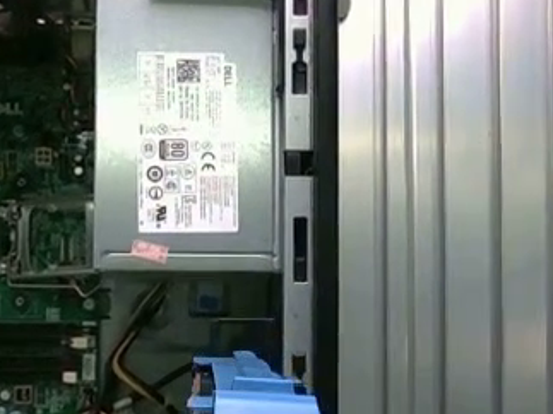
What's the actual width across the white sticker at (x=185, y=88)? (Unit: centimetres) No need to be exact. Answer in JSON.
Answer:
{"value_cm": 4}
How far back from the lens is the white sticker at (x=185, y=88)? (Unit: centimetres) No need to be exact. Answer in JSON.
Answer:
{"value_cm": 29}
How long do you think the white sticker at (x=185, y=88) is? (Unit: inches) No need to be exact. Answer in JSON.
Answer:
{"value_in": 3}
